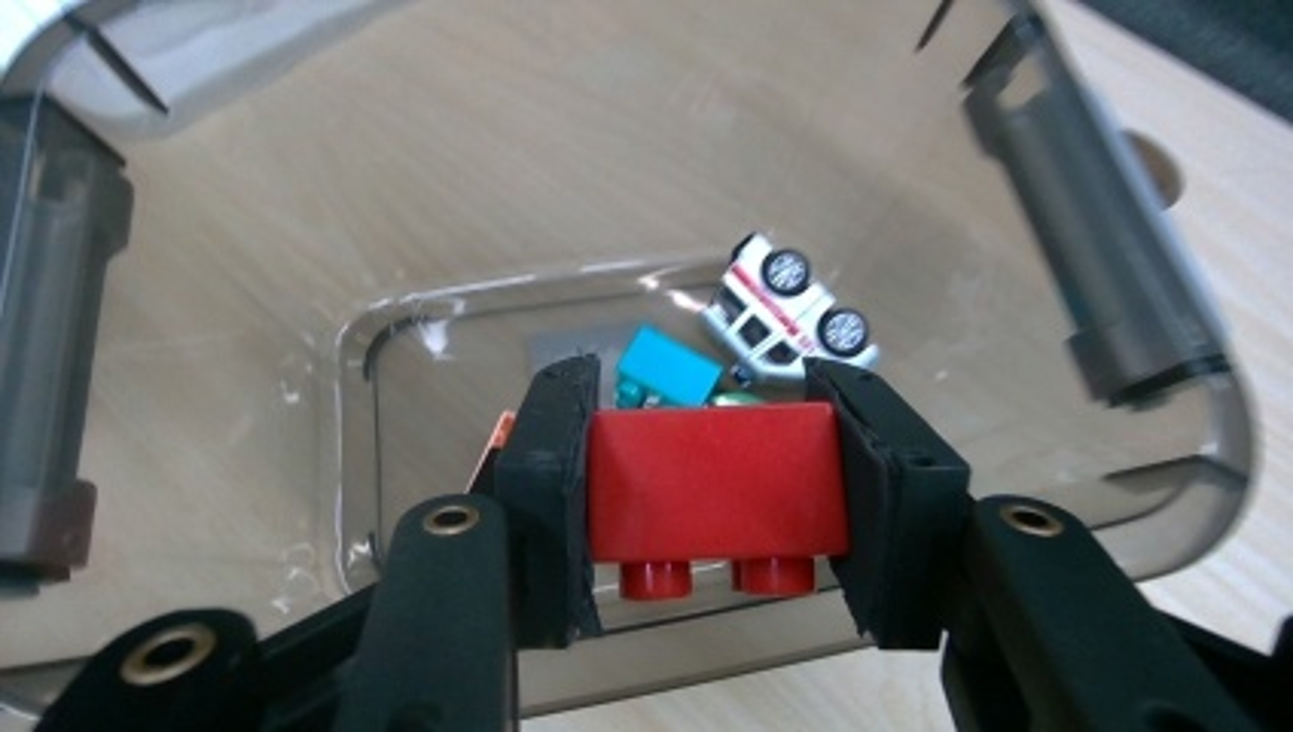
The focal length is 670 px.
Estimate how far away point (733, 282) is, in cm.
22.8
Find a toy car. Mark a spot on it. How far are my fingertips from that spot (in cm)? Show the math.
Where the fingertips would meet: at (697, 404), depth ≈ 11.2 cm
Toy car: at (773, 318), depth ≈ 22.5 cm
Forward = object depth - fingertip depth = 22.5 - 11.2 = 11.3 cm
Right of the fingertips ≈ 3.4 cm
Down from the fingertips ≈ -2.2 cm
Distance = √(forward² + right² + down²) = √(11.3² + 3.4² + (-2.2)²) = 12.0 cm
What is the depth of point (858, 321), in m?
0.221
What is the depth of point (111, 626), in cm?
21.5
